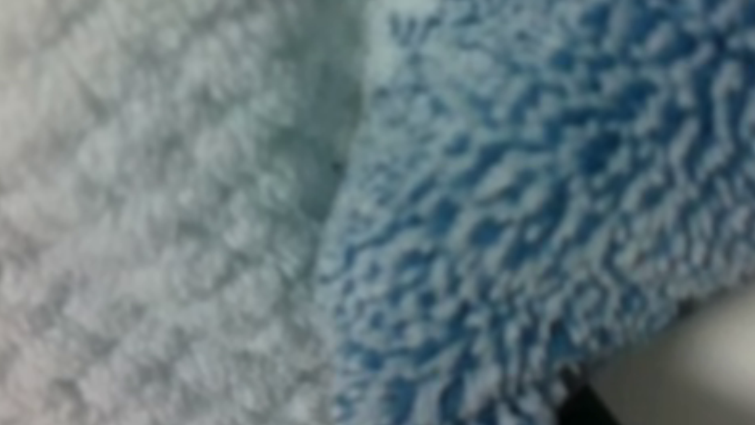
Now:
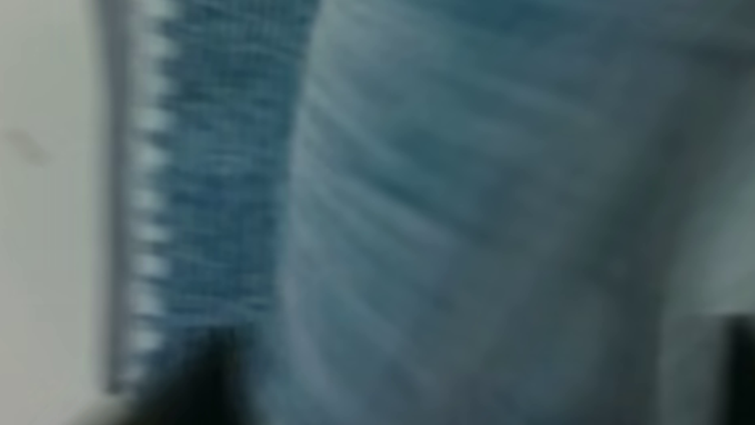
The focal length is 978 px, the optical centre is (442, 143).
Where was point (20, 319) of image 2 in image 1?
out of view
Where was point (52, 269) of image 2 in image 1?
out of view
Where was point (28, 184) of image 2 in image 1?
out of view
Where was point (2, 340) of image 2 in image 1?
out of view
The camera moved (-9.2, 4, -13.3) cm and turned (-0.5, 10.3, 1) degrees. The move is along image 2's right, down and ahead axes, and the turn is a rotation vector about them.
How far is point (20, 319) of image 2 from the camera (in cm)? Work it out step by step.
In image 1: out of view, so can't triangulate
Depth ≈ 25.4 cm
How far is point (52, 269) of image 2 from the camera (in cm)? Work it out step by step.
In image 1: out of view, so can't triangulate
Depth ≈ 25.0 cm
